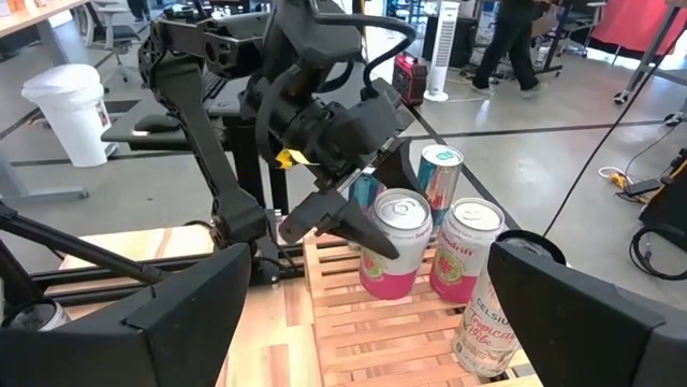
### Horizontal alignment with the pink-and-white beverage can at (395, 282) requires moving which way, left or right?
right

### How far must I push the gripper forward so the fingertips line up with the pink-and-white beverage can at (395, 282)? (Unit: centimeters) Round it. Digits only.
22

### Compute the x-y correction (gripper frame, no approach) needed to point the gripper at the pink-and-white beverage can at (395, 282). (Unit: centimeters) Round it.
right: 5, then down: 16

